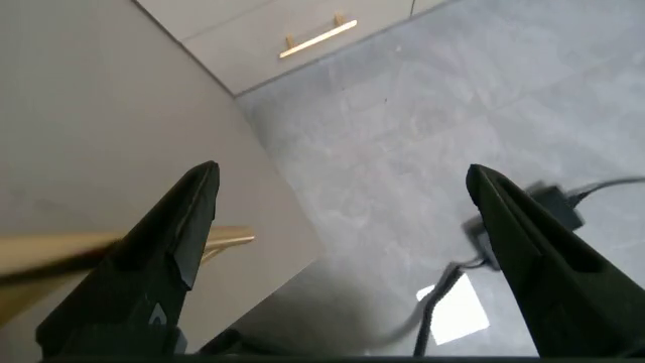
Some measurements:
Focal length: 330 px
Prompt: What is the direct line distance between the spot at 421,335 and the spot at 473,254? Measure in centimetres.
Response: ~20.6 centimetres

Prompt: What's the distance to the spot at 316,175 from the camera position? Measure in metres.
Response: ~0.772 metres

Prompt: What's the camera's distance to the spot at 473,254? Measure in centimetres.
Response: ~71.8 centimetres

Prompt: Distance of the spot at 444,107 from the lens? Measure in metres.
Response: ~0.740 metres

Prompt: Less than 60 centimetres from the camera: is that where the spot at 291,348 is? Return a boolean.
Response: false

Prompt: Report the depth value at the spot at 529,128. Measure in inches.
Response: ~27.5 inches

